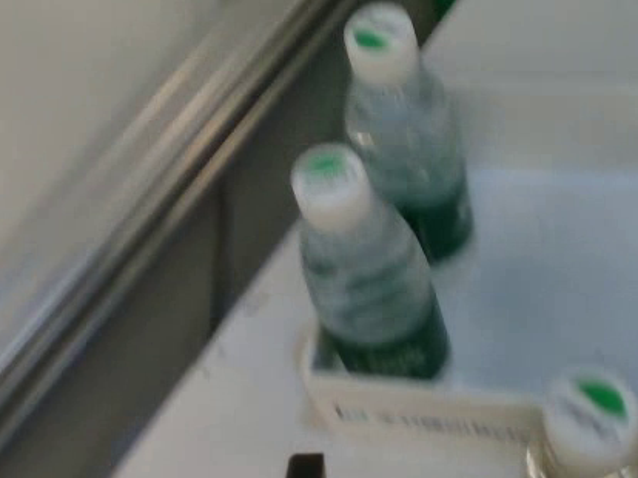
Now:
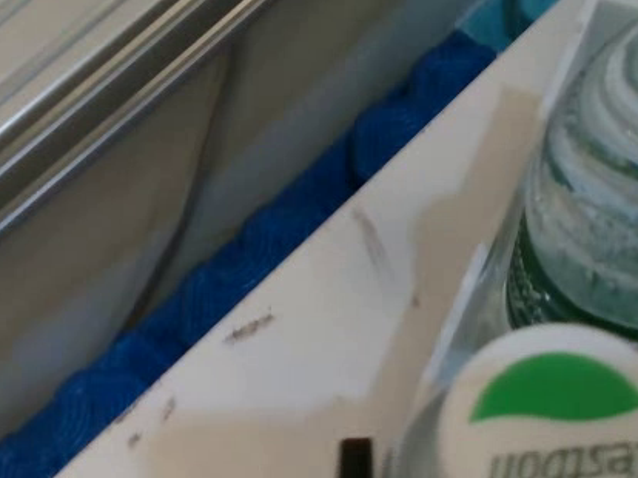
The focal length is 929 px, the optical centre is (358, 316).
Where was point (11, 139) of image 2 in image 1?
[116, 245]
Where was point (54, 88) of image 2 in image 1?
[134, 215]
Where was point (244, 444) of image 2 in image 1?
[268, 364]
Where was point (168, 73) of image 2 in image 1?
[191, 199]
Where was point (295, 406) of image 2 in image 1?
[291, 339]
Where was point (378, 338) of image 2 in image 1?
hidden
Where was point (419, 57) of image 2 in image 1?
hidden
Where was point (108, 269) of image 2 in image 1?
[175, 340]
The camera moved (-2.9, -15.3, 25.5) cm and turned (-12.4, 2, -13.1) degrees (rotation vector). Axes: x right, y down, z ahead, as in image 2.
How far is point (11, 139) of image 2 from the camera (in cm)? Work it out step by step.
Same point in image 1: (116, 245)
Lens distortion: small
Corrected for the turn = (116, 245) rotated by (12.4, -2, 13.1) degrees = (116, -25)
Disparity in y = -25 - 139 = -164 px
Pixels from centre = -25 - 316 = -341 px
Depth = (focal length · move down - pixels from centre · move ahead) / disparity = (929 · (-15.3) - (-341) · 25.5) / (-164) = (-14213.7 - (-8695.5)) / (-164) = -5518.2 / (-164) = 33.6 cm
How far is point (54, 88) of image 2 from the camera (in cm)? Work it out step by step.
Same point in image 1: (134, 215)
Lens distortion: small
Corrected for the turn = (134, 215) rotated by (12.4, -2, 13.1) degrees = (141, -53)
Disparity in y = -53 - 88 = -141 px
Pixels from centre = -53 - 316 = -369 px
Depth = (focal length · move down - pixels from centre · move ahead) / disparity = (929 · (-15.3) - (-369) · 25.5) / (-141) = (-14213.7 - (-9409.5)) / (-141) = -4804.2 / (-141) = 34.1 cm
